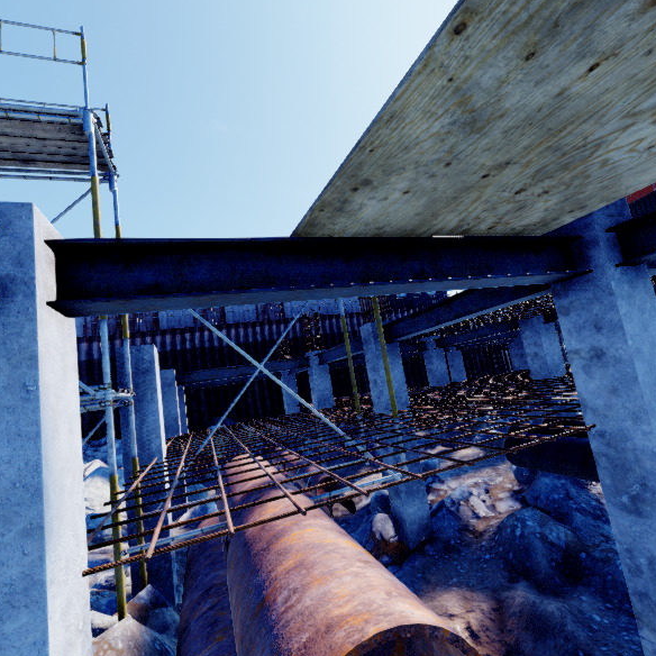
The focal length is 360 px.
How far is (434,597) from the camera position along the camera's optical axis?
599 cm

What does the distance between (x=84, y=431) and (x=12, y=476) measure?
2034cm

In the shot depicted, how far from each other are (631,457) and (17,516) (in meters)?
4.57

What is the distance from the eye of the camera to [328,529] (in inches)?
128

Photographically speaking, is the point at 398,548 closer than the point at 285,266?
No

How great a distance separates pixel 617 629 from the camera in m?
4.40

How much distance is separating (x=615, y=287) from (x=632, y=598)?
300cm

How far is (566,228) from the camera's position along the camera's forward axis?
367 centimetres

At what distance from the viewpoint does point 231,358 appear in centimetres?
2131

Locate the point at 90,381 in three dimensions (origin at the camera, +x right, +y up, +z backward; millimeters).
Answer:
(-12286, -2748, -18861)

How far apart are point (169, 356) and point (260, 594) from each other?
1940 centimetres

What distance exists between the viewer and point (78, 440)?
7.34 feet

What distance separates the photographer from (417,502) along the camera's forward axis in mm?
7600

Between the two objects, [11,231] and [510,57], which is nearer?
[510,57]

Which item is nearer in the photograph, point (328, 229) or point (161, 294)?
point (161, 294)

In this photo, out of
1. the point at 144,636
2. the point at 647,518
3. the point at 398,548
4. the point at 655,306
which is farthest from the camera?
the point at 398,548

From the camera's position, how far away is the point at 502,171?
6.71 feet

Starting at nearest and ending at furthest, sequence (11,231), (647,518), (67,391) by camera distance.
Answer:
(11,231), (67,391), (647,518)

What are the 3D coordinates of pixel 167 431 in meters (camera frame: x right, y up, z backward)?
(-4.77, -3.09, -10.82)

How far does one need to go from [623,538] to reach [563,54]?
424cm

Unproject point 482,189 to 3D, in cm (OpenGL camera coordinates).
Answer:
(97, 87, -223)

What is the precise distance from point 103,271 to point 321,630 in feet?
7.86

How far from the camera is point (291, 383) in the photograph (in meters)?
17.3
